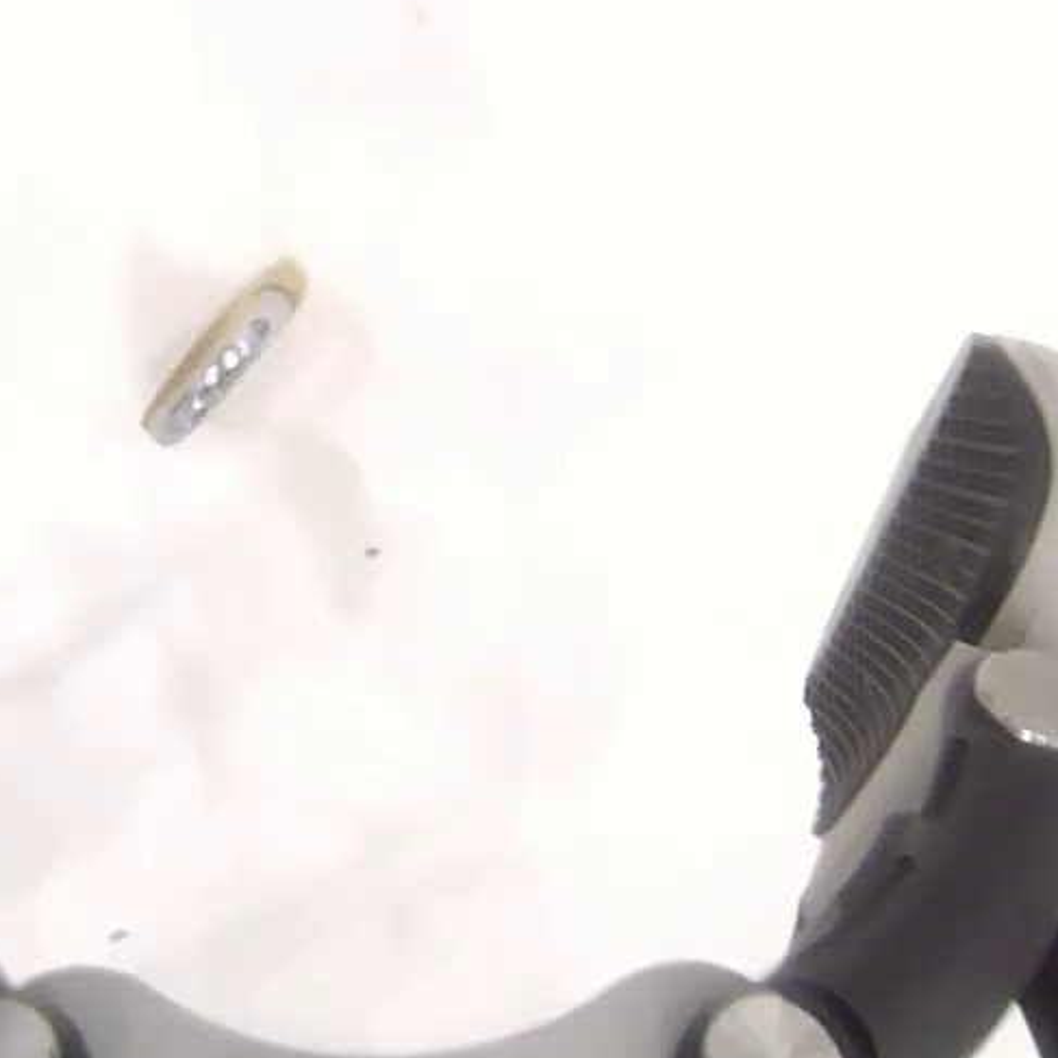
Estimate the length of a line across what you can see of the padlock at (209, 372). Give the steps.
Actual size ≈ 5.3 cm
Endpoints: (155, 439), (298, 265)
Apparent size = √((298 − 155)² + (439 − 265)²) = 225 px
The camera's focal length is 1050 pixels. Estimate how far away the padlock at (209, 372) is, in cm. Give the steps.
Depth = focal length × actual size ÷ apparent size = 1050 × 5.3 ÷ 225 = 24.7 cm
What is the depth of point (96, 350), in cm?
24.6
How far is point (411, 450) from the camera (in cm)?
25.8
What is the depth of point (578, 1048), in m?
0.061
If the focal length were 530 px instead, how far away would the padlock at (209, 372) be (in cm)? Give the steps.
Depth = focal length × actual size ÷ apparent size = 530 × 5.3 ÷ 225 = 12.5 cm
